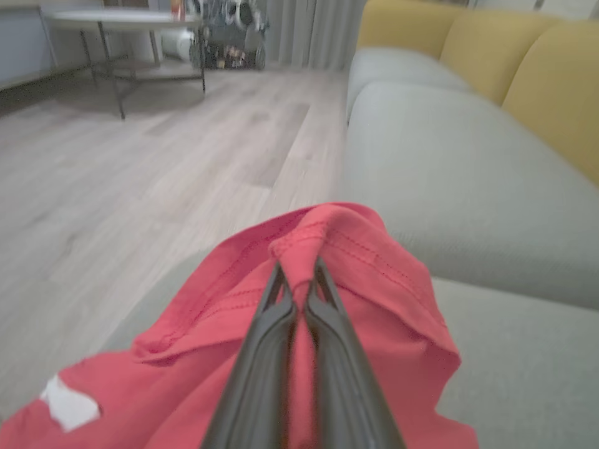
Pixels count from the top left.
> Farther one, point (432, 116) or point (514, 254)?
Probably point (432, 116).
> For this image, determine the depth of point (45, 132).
Somewhere near 4.6 ft.
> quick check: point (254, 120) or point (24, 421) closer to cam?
It's point (24, 421).
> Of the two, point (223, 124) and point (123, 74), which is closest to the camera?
point (223, 124)
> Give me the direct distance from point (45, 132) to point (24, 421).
My estimate is 5.6 ft.
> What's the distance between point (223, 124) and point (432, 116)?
About 3.8 ft, straight-line.
